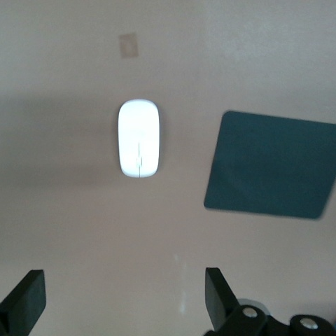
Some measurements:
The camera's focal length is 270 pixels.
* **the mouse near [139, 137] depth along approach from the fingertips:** 23.8 cm.
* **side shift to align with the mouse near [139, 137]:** 0.4 cm to the right.
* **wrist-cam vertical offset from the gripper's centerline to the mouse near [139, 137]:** 9.0 cm up.
